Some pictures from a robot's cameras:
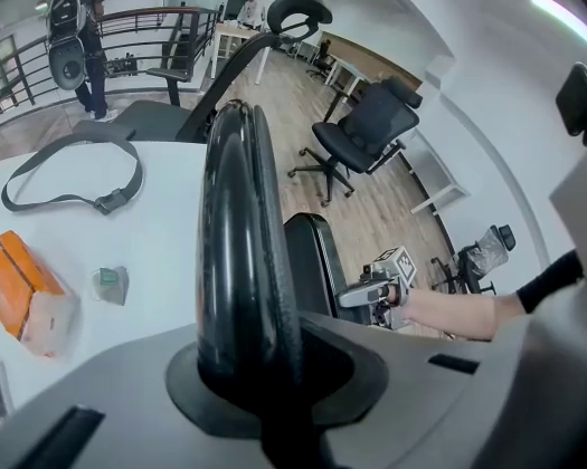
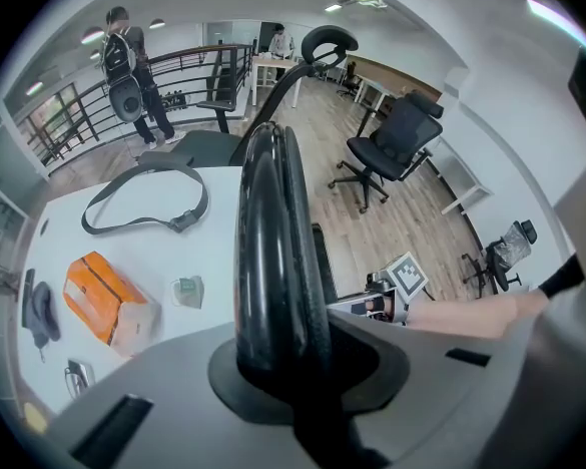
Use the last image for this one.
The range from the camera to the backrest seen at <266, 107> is 0.35 meters.
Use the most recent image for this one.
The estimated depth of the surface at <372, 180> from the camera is 1.39 meters.
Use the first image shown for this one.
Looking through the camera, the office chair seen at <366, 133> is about 1.32 meters away.
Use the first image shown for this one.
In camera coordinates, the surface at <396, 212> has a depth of 1.96 meters.
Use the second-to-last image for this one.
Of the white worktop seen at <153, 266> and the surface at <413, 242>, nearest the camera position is the white worktop seen at <153, 266>.
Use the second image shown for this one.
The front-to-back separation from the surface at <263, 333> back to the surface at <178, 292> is 0.11 meters.
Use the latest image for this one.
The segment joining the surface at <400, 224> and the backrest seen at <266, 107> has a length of 1.59 meters.
